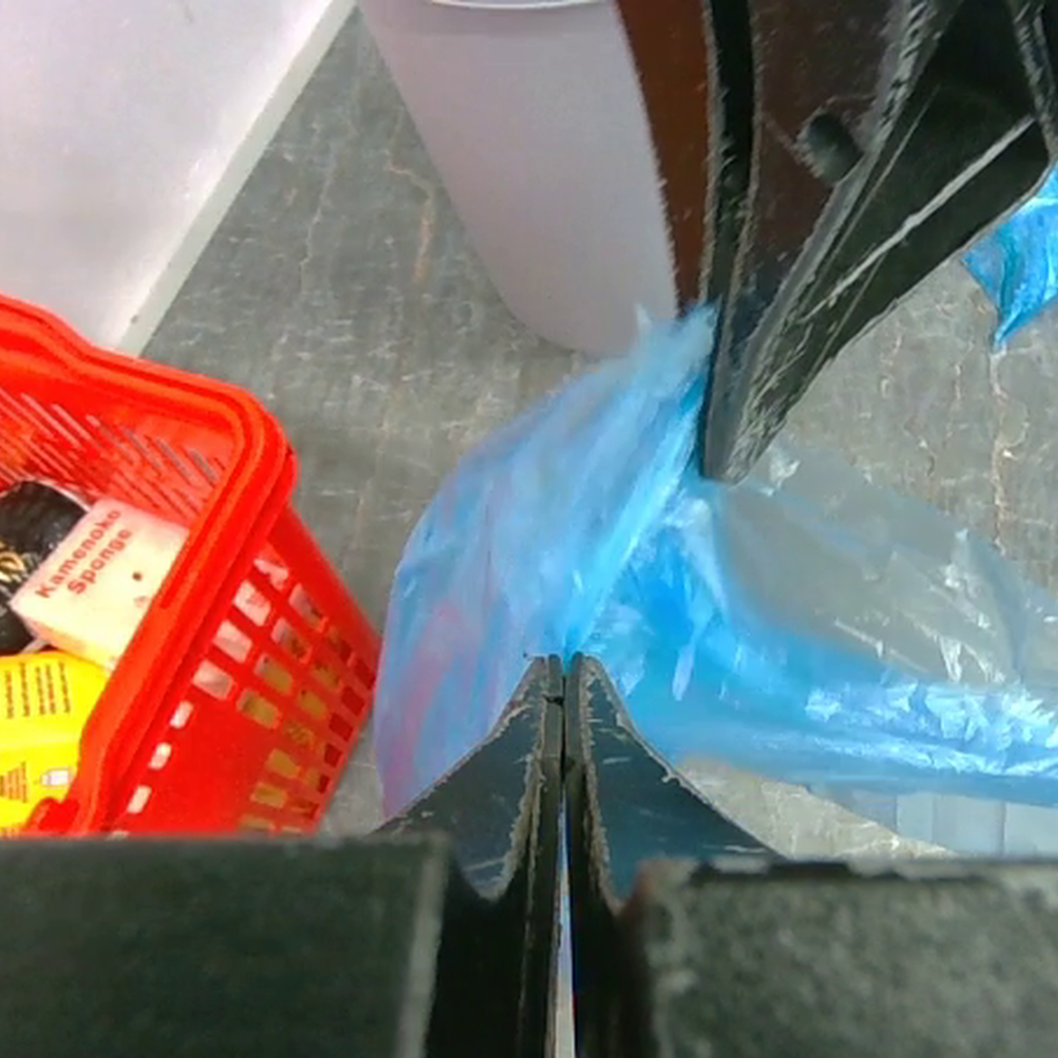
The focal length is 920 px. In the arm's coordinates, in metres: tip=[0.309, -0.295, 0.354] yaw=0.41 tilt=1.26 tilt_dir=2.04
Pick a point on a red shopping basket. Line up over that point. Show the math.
Red shopping basket: pixel (232, 706)
Spot straight below the gripper: (694, 854)
Offset right in the image ~ -0.163 m
Offset up in the image ~ 0.042 m
Image right, in the arm's axes = (cos(yaw), sin(yaw)) = (cos(0.41), sin(0.41)) = (0.917, 0.399)
Image up, in the arm's axes = (-sin(yaw), cos(yaw)) = (-0.399, 0.917)
Move = offset right * image right + offset up * image up = -0.163 * (0.917, 0.399) + 0.042 * (-0.399, 0.917) = (-0.166, -0.027) m
New position = tip + move = (0.309, -0.295) + (-0.166, -0.027) = (0.143, -0.322) m
Length of the move = sqrt((-0.166)**2 + (-0.027)**2) = 0.168 m
Lined up before moving (within 0.02 m)? 0.168 >= 0.02, so no
